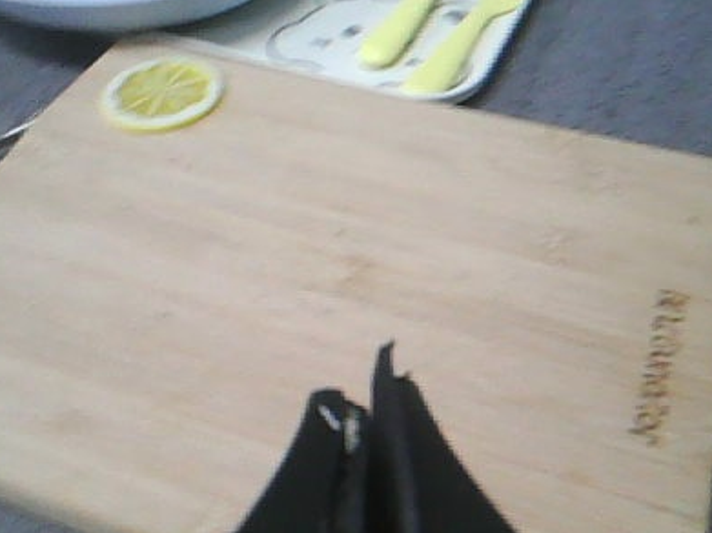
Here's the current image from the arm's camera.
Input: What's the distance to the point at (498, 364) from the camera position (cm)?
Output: It's about 32.8 centimeters away.
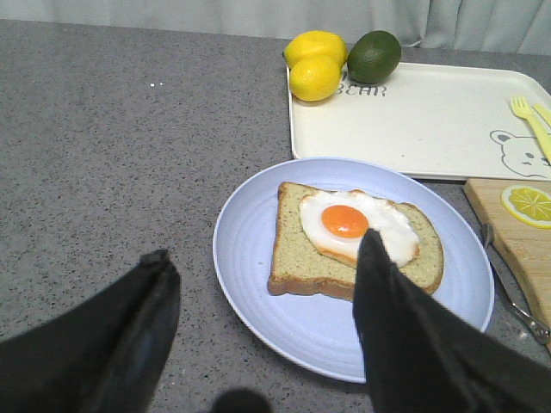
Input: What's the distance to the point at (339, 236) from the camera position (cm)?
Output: It's about 34.6 centimeters away.
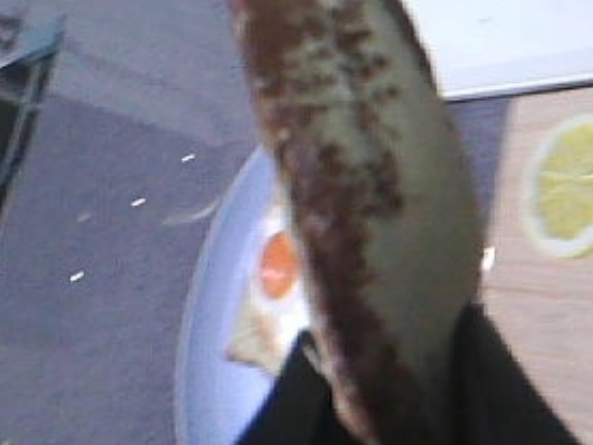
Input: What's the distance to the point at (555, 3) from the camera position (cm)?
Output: It's about 46.2 centimeters away.
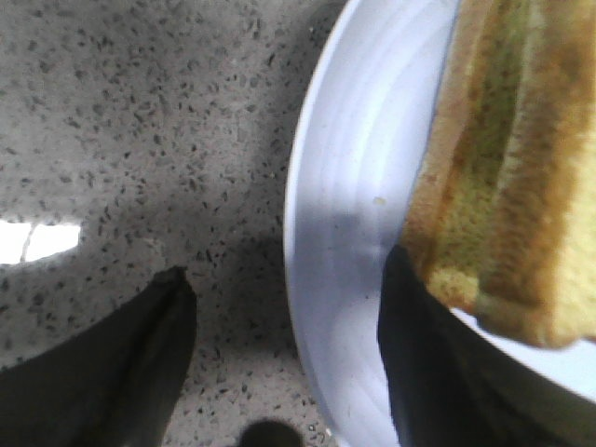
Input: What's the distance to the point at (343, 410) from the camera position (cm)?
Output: It's about 13.8 centimeters away.
